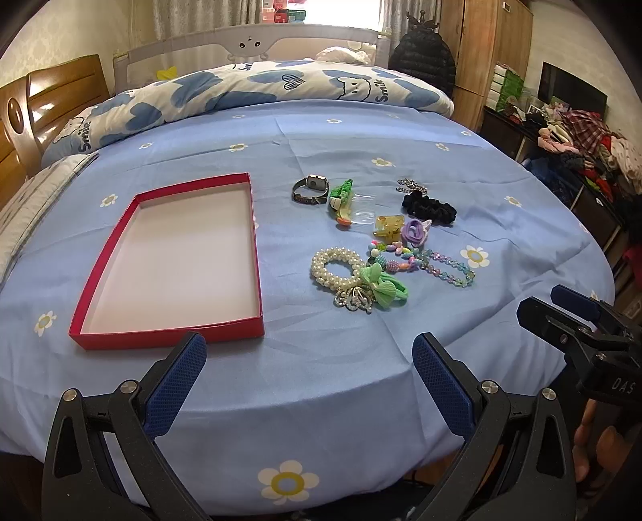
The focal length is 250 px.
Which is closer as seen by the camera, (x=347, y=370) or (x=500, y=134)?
(x=347, y=370)

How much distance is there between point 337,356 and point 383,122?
2.652 ft

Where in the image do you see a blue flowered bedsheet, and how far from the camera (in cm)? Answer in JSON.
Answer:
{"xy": [321, 132], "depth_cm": 58.8}

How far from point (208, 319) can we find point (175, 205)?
23.8 cm

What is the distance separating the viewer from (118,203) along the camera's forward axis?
368mm

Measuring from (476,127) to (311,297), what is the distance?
91.95 inches

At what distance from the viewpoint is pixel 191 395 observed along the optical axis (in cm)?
16.0

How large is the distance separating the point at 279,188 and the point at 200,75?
0.805m

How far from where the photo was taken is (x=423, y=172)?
0.472 m

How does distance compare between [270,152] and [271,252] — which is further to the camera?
[270,152]

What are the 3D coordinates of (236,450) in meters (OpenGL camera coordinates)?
(-0.053, -0.137, -0.137)

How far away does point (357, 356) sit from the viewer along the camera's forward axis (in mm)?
192

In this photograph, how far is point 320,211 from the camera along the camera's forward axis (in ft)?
1.147

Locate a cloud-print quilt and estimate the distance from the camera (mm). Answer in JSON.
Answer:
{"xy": [257, 86], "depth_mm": 746}

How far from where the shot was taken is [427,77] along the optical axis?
157.7 centimetres

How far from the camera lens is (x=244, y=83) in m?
0.735

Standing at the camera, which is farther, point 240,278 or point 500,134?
point 500,134

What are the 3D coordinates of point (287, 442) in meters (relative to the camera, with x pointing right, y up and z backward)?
(-0.016, -0.130, -0.145)

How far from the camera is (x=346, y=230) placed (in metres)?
0.319
